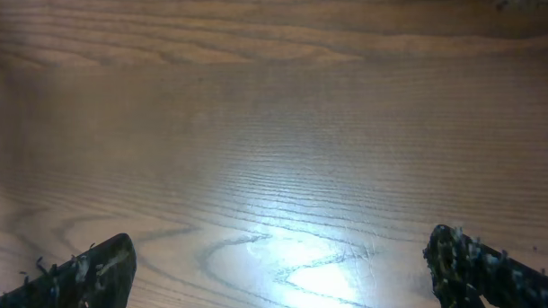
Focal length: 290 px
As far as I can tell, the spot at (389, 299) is twenty-eight centimetres from the camera.
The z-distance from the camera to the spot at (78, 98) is thirty-five centimetres.
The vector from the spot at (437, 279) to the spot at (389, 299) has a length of twenty-three centimetres.
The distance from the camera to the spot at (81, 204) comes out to thirty-seven centimetres.
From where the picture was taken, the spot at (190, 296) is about thirty-four centimetres away.
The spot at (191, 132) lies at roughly thirty-one centimetres from the camera.
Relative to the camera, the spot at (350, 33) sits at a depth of twenty-six centimetres.
